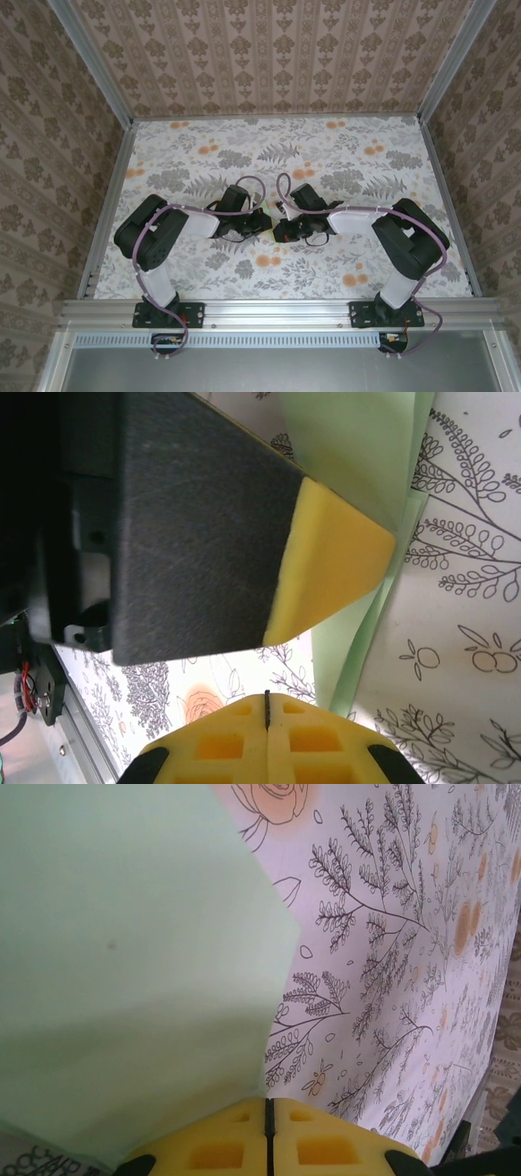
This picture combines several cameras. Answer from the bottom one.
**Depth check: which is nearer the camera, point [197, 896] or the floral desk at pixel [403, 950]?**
point [197, 896]

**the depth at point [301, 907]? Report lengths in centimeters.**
Close to 9.7 centimeters.

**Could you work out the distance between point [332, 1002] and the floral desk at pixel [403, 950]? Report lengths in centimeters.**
About 6.5 centimeters.

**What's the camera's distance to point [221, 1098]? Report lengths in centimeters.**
Approximately 8.4 centimeters.

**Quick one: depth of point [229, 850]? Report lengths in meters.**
That's 0.074 meters.

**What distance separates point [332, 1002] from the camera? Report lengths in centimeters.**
Around 12.0 centimeters.

